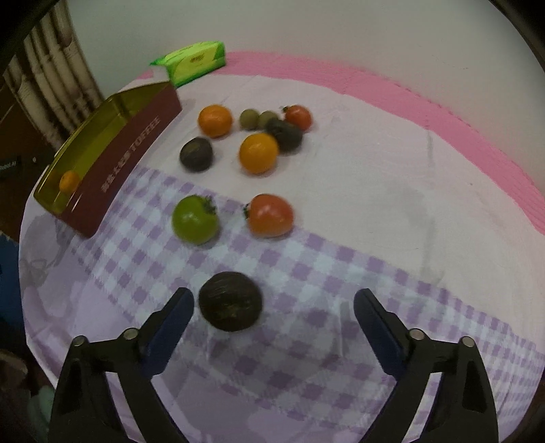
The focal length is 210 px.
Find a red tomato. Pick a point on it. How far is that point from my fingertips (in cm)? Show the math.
Where the fingertips would meet: at (275, 288), depth: about 12.9 cm
Red tomato: at (271, 215), depth: about 14.8 cm
Ahead = object depth - fingertip depth = 14.8 - 12.9 = 1.9 cm
Right of the fingertips: about -0.3 cm
Down from the fingertips: about -4.7 cm
Straight-line distance = sqrt(ahead^2 + right^2 + down^2) = sqrt(1.9^2 + (-0.3)^2 + (-4.7)^2) = 5.1 cm
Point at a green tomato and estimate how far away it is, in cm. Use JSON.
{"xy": [195, 220], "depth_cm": 14.4}
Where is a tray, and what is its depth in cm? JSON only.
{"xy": [133, 150], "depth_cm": 20.0}
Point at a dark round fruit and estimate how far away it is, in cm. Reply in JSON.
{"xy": [231, 310], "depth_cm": 12.1}
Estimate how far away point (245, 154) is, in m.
0.176
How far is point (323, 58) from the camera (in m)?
0.331
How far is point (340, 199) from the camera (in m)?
0.181
